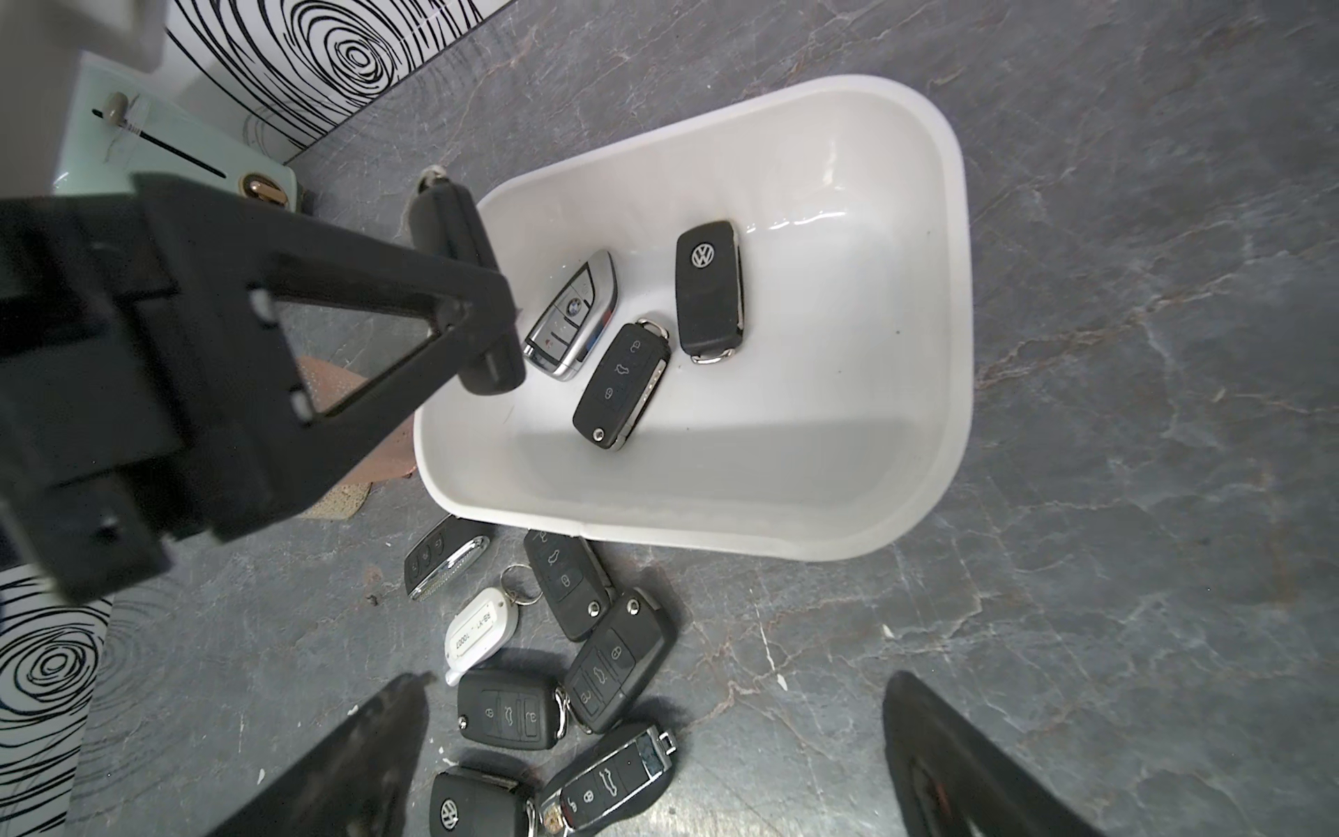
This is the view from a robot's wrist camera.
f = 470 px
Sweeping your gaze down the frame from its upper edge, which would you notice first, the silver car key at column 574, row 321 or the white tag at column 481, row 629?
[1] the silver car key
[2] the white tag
1
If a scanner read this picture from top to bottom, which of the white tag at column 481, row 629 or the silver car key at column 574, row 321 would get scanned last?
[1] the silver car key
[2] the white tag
2
